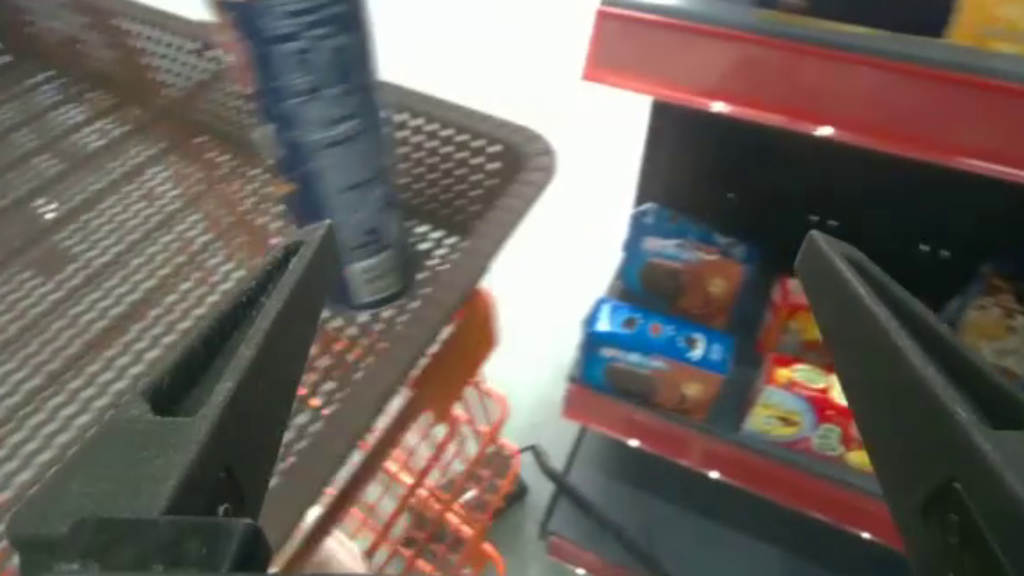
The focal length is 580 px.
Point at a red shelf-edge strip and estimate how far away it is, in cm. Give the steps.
Pixel: (992, 128)
Edges: (835, 139), (852, 53)
Size in pixels = sqrt((852 - 835)**2 + (139 - 53)**2) = 88 px
Physical size ~ 4.1 cm
Depth = focal length * physical size / size in pixels = 580 * 4.1 / 88 = 27.0 cm
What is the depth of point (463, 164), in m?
0.354
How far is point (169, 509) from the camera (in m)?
0.065
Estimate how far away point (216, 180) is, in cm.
42.5
